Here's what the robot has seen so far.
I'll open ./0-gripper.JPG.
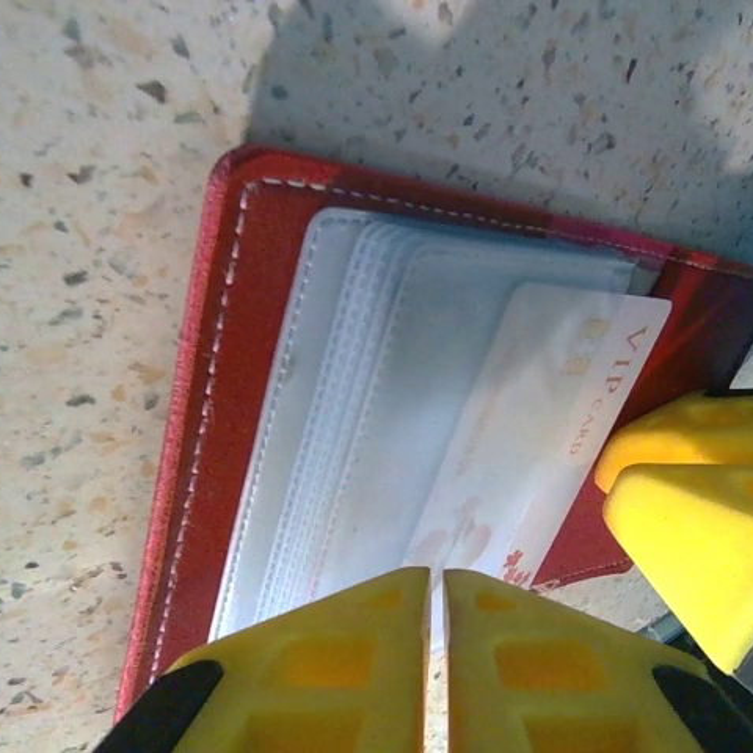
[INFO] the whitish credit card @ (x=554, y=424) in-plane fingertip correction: 0.023 m to the right and 0.009 m up
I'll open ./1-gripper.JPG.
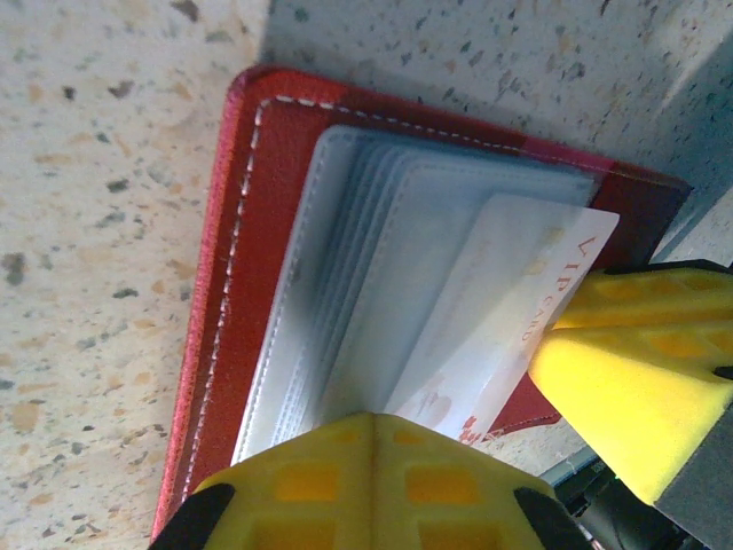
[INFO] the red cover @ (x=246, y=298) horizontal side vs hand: left
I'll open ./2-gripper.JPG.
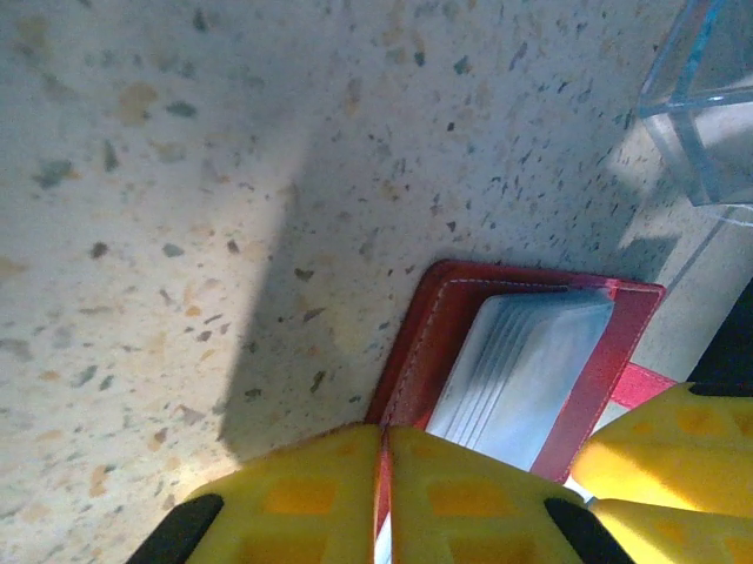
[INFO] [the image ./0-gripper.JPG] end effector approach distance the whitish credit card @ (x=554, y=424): 0.036 m
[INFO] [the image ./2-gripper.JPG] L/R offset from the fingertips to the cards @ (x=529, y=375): 0.036 m to the right
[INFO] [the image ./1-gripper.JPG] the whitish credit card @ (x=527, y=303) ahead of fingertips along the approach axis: 0.023 m
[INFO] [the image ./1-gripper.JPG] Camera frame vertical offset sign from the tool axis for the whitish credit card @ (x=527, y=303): up
